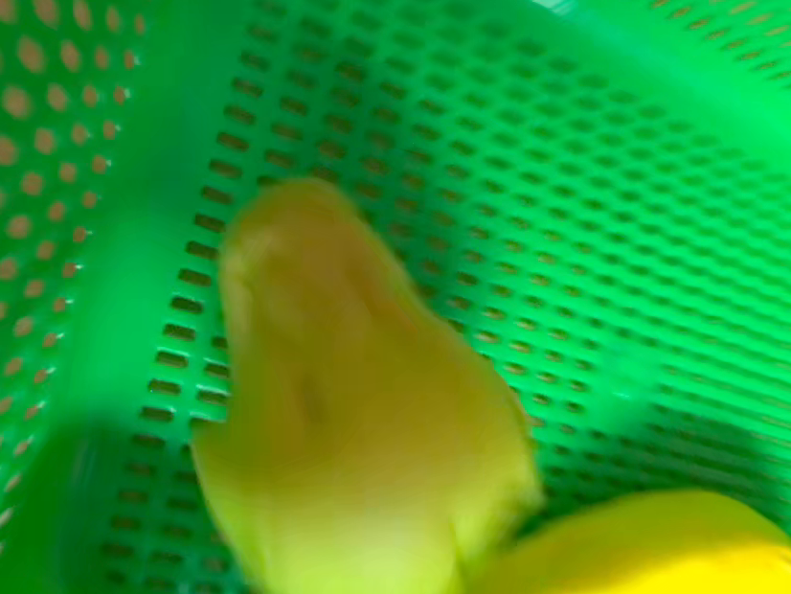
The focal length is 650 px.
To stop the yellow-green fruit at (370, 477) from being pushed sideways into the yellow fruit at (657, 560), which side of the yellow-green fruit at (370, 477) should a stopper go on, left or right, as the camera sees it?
right
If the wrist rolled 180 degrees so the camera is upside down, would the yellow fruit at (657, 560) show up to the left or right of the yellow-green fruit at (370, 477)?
left
